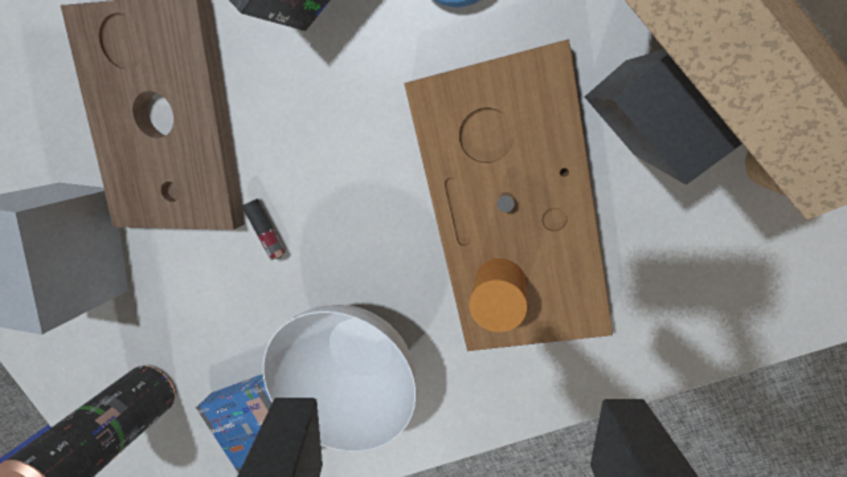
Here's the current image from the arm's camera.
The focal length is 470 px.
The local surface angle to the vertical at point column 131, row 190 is 90 degrees.
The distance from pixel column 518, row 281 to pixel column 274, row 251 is 0.197 m.
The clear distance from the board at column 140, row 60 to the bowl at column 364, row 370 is 0.088 m.
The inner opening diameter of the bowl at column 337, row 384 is 0.118 m.
